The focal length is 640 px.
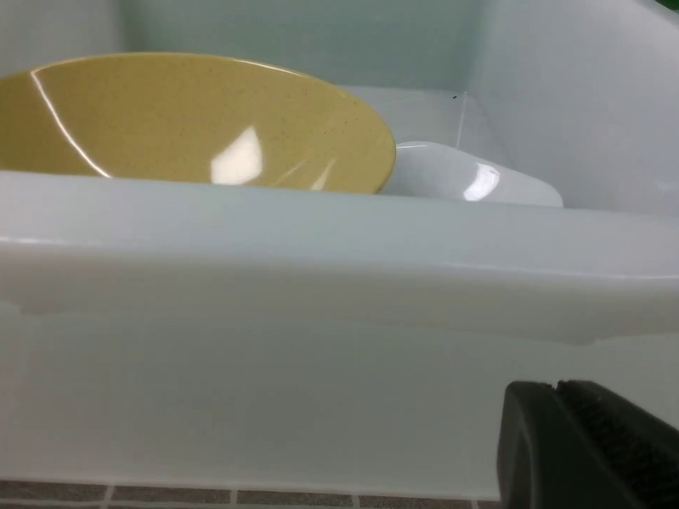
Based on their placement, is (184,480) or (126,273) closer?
(126,273)

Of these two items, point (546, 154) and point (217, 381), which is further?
point (546, 154)

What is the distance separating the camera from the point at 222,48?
0.58m

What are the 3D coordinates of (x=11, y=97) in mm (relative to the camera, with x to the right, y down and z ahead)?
(-177, -85, 342)

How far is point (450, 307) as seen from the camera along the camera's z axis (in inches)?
5.18

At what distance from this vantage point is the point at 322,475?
0.21 m

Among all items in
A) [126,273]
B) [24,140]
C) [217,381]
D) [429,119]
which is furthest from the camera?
[429,119]

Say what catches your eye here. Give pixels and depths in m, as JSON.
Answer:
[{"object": "white box", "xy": [286, 241], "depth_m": 0.125}]

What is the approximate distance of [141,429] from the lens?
0.630 ft

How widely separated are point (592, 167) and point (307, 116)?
0.15 m

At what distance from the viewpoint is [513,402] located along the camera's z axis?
107 mm

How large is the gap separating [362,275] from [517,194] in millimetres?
244

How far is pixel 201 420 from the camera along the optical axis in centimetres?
18.8

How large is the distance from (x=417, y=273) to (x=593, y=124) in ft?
0.80

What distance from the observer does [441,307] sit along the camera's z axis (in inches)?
5.16

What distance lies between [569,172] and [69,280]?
11.61 inches

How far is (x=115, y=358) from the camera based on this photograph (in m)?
0.16

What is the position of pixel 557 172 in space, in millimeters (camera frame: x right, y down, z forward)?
(125, -47, 373)
